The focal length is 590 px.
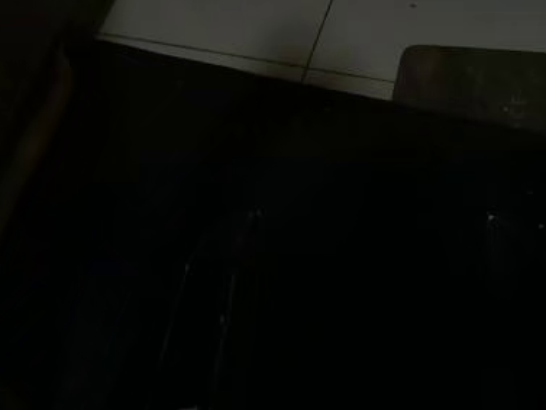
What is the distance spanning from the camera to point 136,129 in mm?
986

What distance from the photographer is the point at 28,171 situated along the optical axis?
102.9 centimetres

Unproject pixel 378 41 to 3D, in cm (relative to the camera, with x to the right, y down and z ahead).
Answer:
(16.4, -25.4, 89.0)

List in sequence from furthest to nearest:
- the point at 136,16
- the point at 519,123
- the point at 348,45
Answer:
the point at 136,16
the point at 348,45
the point at 519,123

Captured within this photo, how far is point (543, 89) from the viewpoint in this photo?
781mm

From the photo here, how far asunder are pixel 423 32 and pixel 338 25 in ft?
0.457

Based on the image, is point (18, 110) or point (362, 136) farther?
point (18, 110)

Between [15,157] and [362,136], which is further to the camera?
[15,157]

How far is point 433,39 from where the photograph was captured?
86.0 centimetres

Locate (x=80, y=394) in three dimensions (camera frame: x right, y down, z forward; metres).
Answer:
(-0.272, 0.268, 0.888)

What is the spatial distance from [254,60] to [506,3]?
0.404 meters

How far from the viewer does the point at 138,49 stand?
40.83 inches

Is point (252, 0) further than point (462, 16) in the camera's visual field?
Yes

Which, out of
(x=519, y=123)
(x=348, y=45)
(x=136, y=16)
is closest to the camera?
(x=519, y=123)

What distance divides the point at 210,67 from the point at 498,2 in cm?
47.1

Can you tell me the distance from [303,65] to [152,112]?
0.263m

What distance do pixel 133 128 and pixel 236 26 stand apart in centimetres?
24.2

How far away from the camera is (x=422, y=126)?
82.5 centimetres

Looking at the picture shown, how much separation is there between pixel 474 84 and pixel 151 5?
0.601 m

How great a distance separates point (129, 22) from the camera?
1.071 m

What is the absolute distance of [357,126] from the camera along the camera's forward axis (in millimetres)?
858

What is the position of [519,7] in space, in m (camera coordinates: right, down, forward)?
(0.367, -0.293, 0.830)

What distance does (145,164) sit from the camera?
0.959 m
